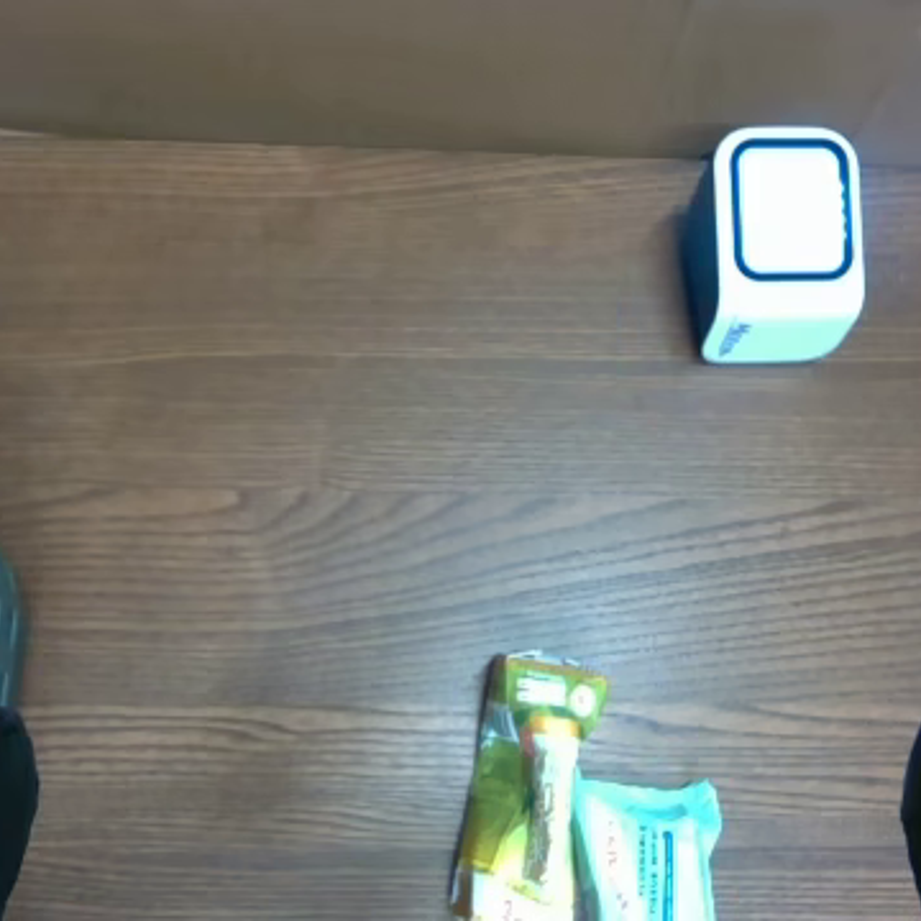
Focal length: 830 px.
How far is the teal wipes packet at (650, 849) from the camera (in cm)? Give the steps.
True span ≈ 6.7 cm
Opposite edges: (576, 849), (709, 849)
Span in pixels = 709 − 576 = 133 px
Depth = focal length × true span ÷ span in pixels = 830 × 6.7 ÷ 133 = 41.8 cm
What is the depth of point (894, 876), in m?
0.085
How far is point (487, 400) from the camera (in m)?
0.517
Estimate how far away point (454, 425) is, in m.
0.509
